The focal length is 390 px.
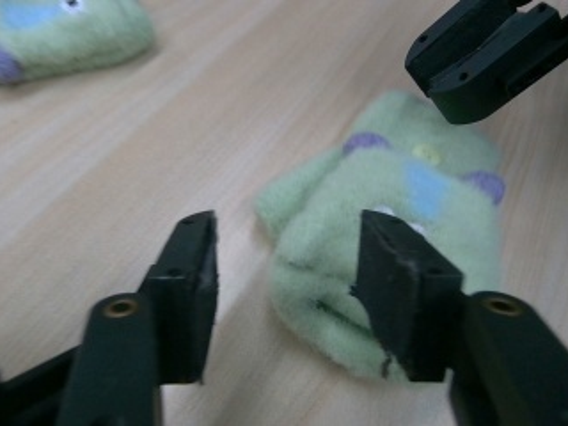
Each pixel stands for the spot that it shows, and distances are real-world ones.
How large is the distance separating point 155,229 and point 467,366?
0.111 metres

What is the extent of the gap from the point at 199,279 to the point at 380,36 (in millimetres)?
195

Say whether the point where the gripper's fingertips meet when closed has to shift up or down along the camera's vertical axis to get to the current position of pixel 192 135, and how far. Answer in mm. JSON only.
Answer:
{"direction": "up", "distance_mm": 42}

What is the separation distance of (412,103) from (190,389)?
13.7 cm

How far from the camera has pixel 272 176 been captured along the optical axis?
161 mm

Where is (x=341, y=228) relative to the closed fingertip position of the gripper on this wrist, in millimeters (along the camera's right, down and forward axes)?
(15, -3, 6)

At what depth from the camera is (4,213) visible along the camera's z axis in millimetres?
138

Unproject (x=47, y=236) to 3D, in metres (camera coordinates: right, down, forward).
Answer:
(-0.087, 0.009, 0.136)

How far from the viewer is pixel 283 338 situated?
12.8 cm

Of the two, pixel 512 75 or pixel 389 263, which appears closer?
pixel 389 263

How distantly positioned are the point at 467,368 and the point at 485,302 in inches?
0.45

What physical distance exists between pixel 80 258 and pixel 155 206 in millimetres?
33

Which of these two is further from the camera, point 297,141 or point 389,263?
point 297,141

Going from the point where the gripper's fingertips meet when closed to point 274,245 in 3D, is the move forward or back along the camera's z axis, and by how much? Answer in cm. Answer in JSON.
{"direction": "forward", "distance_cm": 3.1}

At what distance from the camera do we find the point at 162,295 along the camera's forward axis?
6.9 cm

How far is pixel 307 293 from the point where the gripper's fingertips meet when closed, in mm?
17

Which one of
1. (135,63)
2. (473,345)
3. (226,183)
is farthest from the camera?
(135,63)

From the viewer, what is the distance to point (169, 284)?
2.70 inches

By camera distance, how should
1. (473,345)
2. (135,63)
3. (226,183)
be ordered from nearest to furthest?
(473,345) → (226,183) → (135,63)

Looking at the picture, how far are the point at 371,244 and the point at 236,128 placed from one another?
0.344 feet

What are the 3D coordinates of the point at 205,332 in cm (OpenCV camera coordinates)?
(-1.6, 2.4, 7.8)

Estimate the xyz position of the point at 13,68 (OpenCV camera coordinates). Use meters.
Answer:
(-0.120, -0.064, 0.162)

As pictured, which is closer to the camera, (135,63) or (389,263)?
(389,263)

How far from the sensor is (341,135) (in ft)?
0.581

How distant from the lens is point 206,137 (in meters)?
0.168

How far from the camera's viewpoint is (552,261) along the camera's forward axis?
0.156m

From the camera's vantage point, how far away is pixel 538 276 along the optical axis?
0.152m
